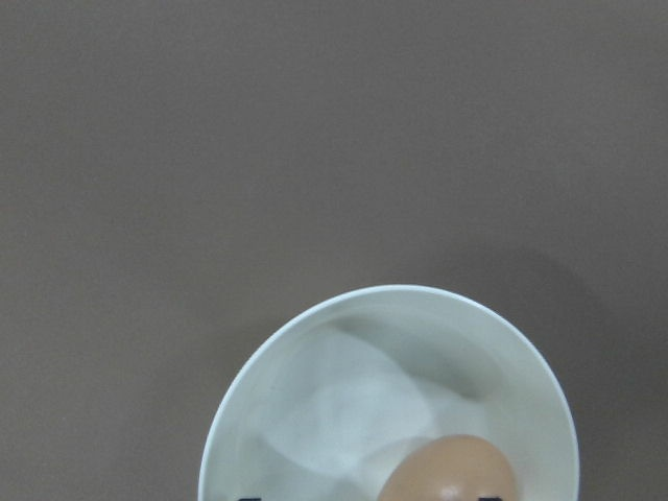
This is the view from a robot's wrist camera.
(1) Would the egg at [448, 472] be farther from the viewpoint than the point at [361, 79]? Yes or no?
Solution: No.
(2) How far is the point at [553, 104] located from the egg at [448, 472]? Give it in millimeters.
Solution: They're about 156 mm apart.
(3) Tell me how far into the scene the point at [490, 235] sits, measured from the camera. Give it in millimeters.
Solution: About 202 mm.
(4) Estimate how far from the lens the point at [553, 104] is. Give it in millimeters.
Solution: Depth: 209 mm.
(5) What is the distance between the point at [513, 404] and the point at [490, 235], measured point to point? Give it in millimeters.
Solution: About 68 mm apart.
(6) Is the point at [643, 429] in excess of 490 mm from the lens? Yes or no?
Solution: No.
(7) Would you say the point at [513, 404] lies more than 200 mm from where the camera is? Yes or no?
Solution: No.
